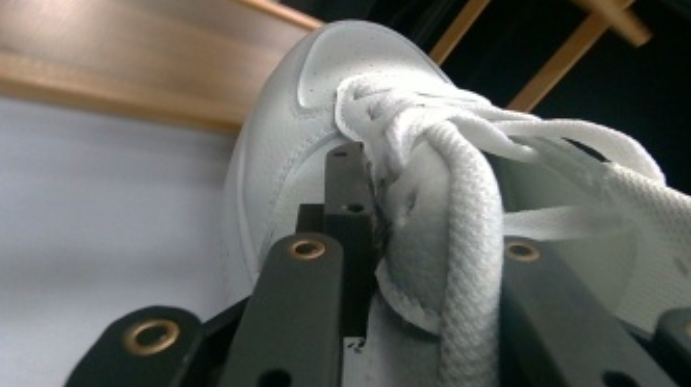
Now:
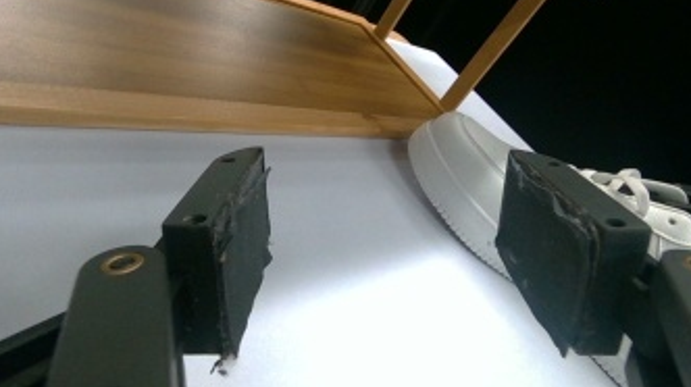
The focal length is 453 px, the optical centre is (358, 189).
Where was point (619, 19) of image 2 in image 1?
[659, 83]
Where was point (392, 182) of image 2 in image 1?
hidden
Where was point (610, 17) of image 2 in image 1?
[651, 81]
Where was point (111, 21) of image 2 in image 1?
[183, 37]
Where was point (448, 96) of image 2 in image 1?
hidden
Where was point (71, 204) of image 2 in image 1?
[136, 185]
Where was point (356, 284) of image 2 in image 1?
hidden
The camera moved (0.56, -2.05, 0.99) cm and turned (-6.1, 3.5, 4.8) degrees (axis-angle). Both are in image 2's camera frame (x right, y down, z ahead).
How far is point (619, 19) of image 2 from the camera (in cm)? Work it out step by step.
Same point in image 1: (659, 83)
Lens distortion: small
Corrected for the turn = (659, 83) rotated by (6.1, -3.5, -4.8) degrees = (618, 12)
Shift in y = 12 - 19 = -7 px, too small to triangulate
Depth ≈ 110.0 cm
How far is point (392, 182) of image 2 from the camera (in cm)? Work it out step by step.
Same point in image 1: hidden, so can't triangulate
Depth ≈ 34.3 cm
